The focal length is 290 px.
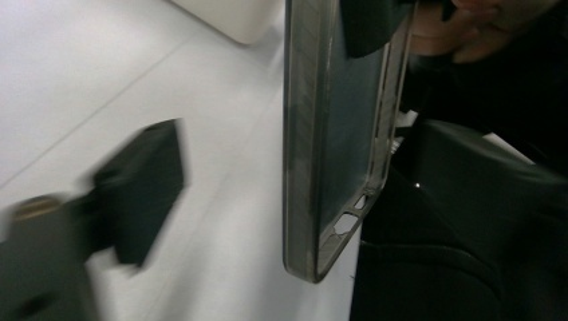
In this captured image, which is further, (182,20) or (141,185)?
(182,20)

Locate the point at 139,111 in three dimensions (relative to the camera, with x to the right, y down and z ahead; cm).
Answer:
(-9.9, -3.4, 19.9)

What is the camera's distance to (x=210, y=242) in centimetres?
17.0

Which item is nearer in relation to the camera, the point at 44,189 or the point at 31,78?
the point at 44,189

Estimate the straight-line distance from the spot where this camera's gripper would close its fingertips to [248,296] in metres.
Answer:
0.101

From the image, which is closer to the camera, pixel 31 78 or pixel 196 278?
pixel 196 278

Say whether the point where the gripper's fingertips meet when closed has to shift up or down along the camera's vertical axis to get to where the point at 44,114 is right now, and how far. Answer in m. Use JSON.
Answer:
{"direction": "up", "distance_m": 0.023}

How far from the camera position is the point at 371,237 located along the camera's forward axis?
22.7 centimetres

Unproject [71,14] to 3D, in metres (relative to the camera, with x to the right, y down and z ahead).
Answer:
(-0.163, -0.113, 0.221)

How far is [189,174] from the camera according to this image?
0.189 m

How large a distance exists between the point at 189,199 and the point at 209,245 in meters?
0.031

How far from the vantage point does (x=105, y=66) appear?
0.679 ft

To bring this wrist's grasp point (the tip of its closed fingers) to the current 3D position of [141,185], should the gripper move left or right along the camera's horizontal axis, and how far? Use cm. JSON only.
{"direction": "left", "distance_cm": 4.0}

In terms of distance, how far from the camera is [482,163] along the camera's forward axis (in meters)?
0.073

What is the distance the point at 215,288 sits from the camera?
15.7cm

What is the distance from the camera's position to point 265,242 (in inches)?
7.30

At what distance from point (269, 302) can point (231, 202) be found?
0.065 meters

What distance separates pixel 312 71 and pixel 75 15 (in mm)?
240

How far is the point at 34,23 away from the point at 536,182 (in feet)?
0.939

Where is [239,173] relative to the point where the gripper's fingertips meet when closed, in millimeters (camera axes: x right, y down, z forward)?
(-36, 13, 98)

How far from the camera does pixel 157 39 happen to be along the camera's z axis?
0.246m

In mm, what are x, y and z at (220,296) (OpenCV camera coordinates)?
(-34, 73, 156)

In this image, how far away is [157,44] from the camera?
0.793ft

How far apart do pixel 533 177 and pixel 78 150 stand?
7.96 inches

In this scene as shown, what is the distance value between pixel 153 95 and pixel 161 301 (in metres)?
0.140

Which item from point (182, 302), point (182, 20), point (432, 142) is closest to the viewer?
point (432, 142)

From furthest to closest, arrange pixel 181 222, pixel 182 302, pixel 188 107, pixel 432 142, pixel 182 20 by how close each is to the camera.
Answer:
pixel 182 20
pixel 188 107
pixel 181 222
pixel 182 302
pixel 432 142
